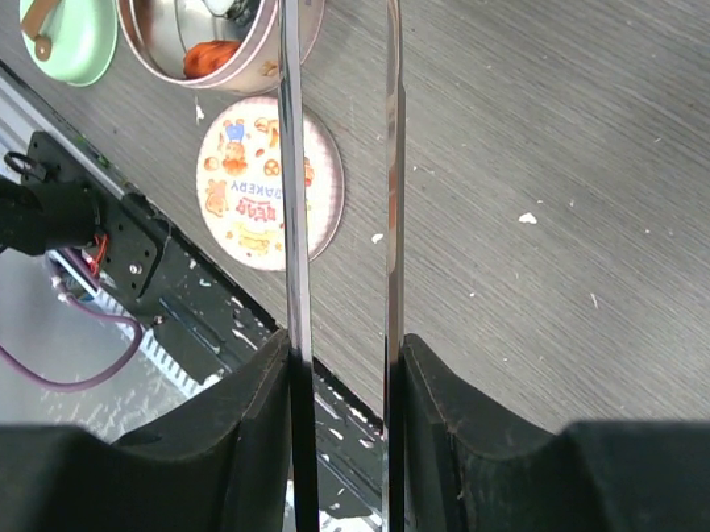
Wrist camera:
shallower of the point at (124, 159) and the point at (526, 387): the point at (526, 387)
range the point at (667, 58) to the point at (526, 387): 213 millimeters
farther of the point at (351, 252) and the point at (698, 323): the point at (351, 252)
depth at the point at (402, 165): 354 millimeters
